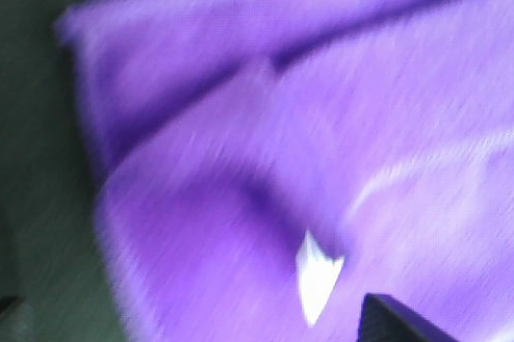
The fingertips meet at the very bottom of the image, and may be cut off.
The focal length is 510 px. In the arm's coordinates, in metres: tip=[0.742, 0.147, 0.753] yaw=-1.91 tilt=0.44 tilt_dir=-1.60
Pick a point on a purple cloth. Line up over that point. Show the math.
Purple cloth: at (347, 106)
Going straight down, the gripper lands at: (157, 291)
Offset right in the picture ~ 0.060 m
Offset up in the picture ~ 0.051 m
Picture right, in the arm's axes = (cos(yaw), sin(yaw)) = (cos(-1.91), sin(-1.91)) = (-0.333, -0.943)
Picture up, in the arm's axes = (-sin(yaw), cos(yaw)) = (0.943, -0.333)
Move = offset right * picture right + offset up * picture up = 0.060 * (-0.333, -0.943) + 0.051 * (0.943, -0.333) = (0.028, -0.074) m
New position = tip + move = (0.742, 0.147) + (0.028, -0.074) = (0.770, 0.073) m
Length of the move = sqrt(0.028**2 + (-0.074)**2) = 0.079 m
Lined up before moving (within 0.02 m)? 0.079 >= 0.02, so no
